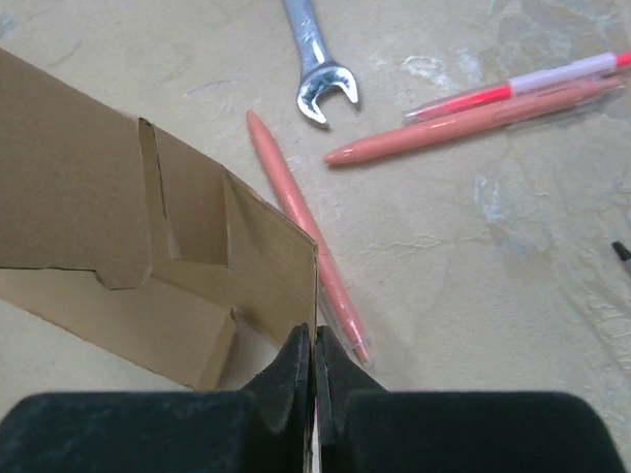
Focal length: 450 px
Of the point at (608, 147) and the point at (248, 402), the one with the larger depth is the point at (608, 147).
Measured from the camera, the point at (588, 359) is 20 centimetres away.
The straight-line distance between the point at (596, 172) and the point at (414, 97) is 10 centimetres.
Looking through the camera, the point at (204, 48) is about 27 centimetres away.
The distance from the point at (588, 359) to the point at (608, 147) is 10 centimetres.
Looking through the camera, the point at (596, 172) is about 21 centimetres away.
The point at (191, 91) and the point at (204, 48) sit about 3 centimetres from each other.
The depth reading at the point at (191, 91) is 26 centimetres.
